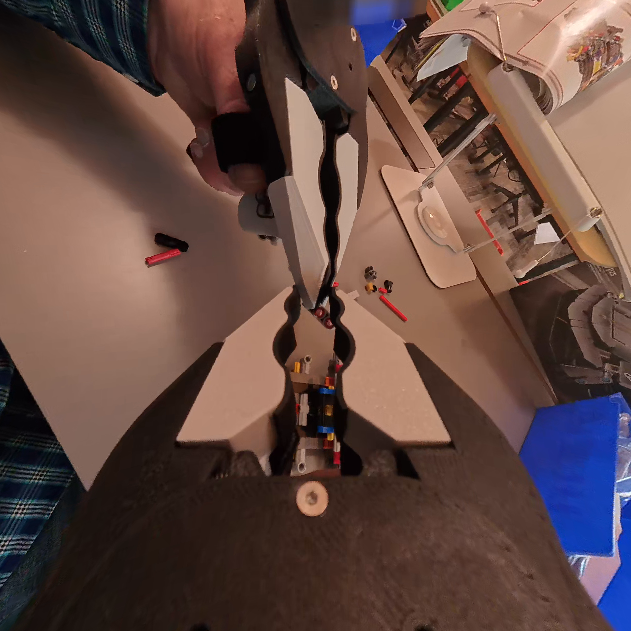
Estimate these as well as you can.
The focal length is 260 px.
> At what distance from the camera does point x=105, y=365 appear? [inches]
6.3 inches
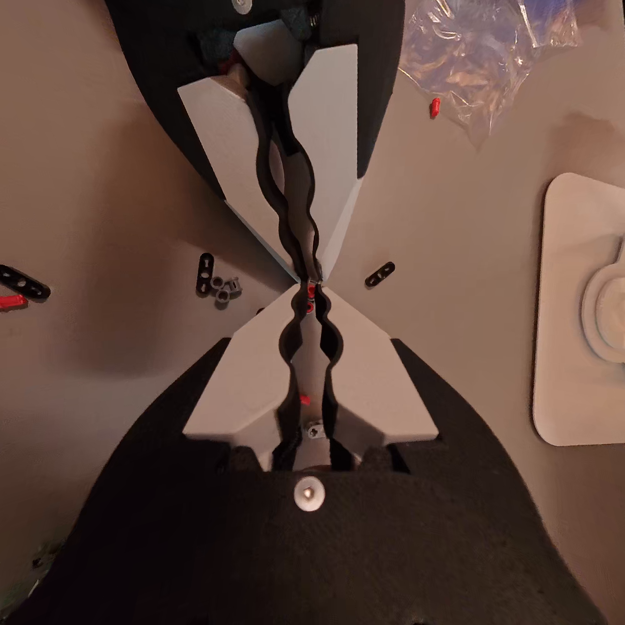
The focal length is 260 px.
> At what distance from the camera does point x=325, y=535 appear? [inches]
1.7 inches
